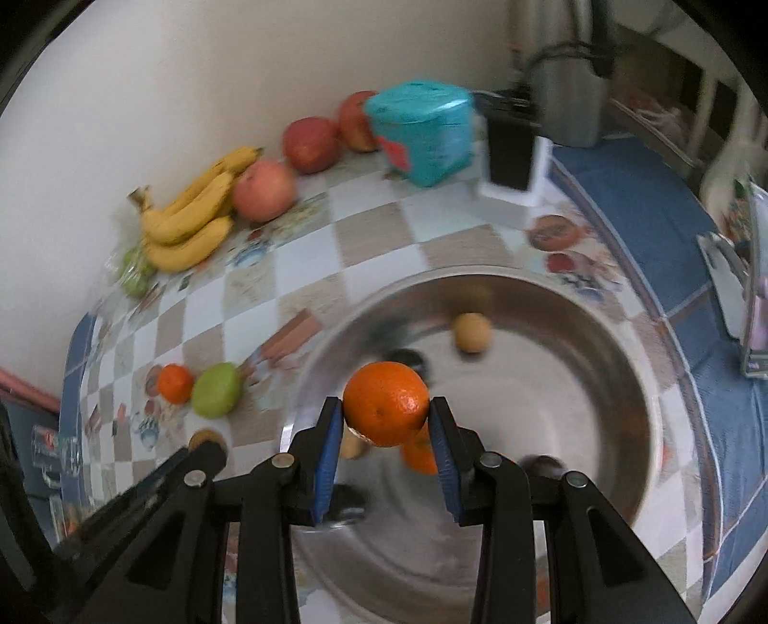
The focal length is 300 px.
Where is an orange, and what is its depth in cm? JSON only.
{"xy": [385, 399], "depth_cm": 11.3}
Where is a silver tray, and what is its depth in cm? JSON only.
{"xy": [558, 386], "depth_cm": 16.4}
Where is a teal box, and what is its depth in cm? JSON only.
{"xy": [420, 122], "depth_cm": 19.2}
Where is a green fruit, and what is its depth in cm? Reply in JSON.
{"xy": [217, 389], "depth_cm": 20.3}
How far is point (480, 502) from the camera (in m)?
0.07
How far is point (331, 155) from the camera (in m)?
0.31
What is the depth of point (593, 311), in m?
0.14
